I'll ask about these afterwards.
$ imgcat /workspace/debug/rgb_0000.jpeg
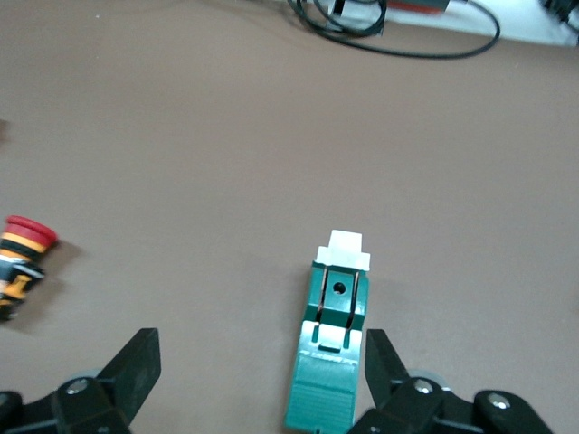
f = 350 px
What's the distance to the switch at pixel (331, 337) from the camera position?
Roughly 24.0 centimeters.
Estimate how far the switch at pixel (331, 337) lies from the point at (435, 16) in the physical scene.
Roughly 50.6 centimeters.
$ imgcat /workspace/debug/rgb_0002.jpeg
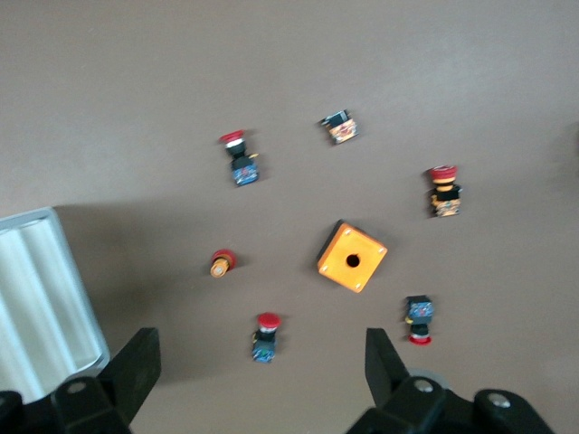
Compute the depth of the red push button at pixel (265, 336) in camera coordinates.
Roughly 58.8 centimeters.
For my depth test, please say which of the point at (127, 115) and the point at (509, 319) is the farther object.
The point at (509, 319).
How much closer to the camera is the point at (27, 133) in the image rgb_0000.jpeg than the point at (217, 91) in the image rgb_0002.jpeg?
15.1 centimeters.
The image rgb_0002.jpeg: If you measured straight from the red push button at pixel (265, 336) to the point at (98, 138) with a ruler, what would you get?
Roughly 41.1 centimeters.
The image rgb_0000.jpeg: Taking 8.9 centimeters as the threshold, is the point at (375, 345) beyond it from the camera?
Yes.
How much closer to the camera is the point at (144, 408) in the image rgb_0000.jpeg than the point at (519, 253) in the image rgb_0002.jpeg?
33.7 centimeters.
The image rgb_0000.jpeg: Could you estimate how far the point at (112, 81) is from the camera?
Roughly 41.4 centimeters.
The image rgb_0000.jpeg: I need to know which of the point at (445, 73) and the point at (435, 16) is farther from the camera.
The point at (435, 16).
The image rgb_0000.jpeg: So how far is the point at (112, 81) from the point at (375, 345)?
Roughly 42.9 centimeters.
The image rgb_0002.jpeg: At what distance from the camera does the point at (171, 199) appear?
Roughly 55.4 centimeters.
